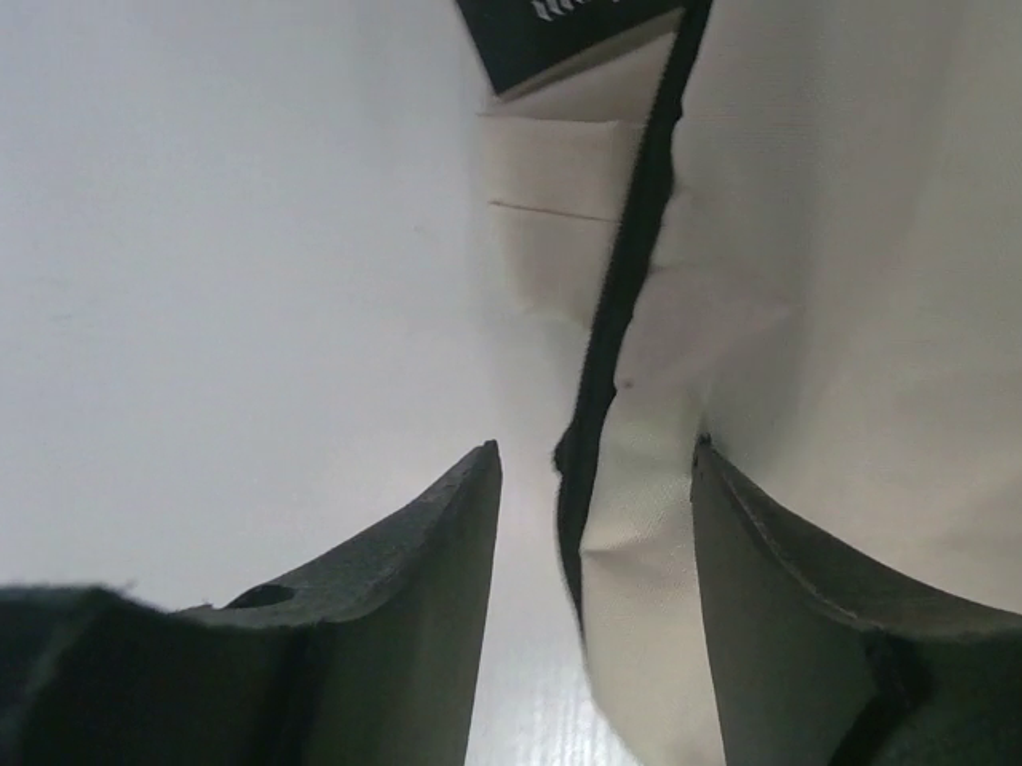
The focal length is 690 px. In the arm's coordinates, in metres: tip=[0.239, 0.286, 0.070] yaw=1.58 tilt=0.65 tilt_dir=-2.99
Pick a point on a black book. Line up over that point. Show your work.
Black book: pixel (543, 39)
Where the gripper would land: (606, 427)
Gap right in the picture ≈ -0.020 m
Gap up in the picture ≈ 0.097 m
Picture right, in the arm's axes = (cos(yaw), sin(yaw)) = (cos(1.58), sin(1.58)) = (-0.009, 1.000)
Picture up, in the arm's axes = (-sin(yaw), cos(yaw)) = (-1.000, -0.009)
Move = gap right × picture right + gap up × picture up = -0.020 × (-0.009, 1.000) + 0.097 × (-1.000, -0.009) = (-0.097, -0.021) m
Goal = tip + move = (0.239, 0.286) + (-0.097, -0.021) = (0.142, 0.265) m
Distance to move = √((-0.097)² + (-0.021)²) = 0.099 m
Lined up before moving (within 0.02 m)? 0.099 ≥ 0.02, so no
